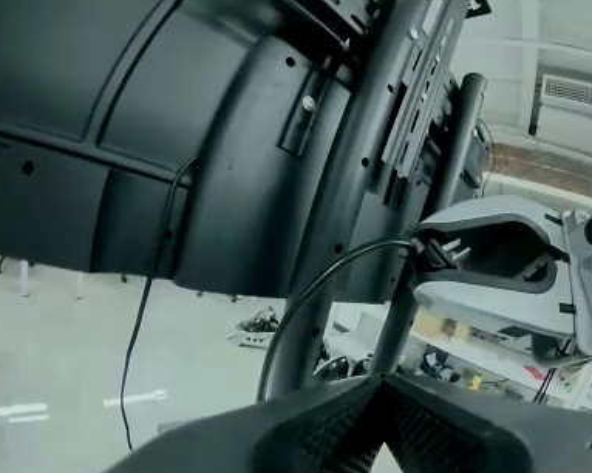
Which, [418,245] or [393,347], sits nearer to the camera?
[418,245]

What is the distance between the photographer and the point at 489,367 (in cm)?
101.9

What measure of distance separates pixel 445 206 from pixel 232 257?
1.062 ft

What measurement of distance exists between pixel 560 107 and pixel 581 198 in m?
0.80

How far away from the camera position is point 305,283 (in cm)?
22.6

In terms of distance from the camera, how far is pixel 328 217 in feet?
0.72

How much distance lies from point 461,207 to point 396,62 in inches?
7.92

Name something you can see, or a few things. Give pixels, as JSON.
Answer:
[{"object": "cable", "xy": [309, 288]}]

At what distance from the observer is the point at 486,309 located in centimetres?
8.4

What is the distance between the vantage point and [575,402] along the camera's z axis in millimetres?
519

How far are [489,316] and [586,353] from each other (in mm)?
68

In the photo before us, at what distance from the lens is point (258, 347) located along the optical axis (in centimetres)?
190.7

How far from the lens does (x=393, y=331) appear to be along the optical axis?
34.2 cm

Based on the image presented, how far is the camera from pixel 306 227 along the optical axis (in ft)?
0.77

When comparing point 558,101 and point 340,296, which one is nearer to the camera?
point 340,296

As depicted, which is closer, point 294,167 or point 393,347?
point 294,167

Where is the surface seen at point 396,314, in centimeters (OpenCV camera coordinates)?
(16.0, 12.9, 34.5)

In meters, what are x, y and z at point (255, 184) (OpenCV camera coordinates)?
(-0.046, -0.058, 0.276)
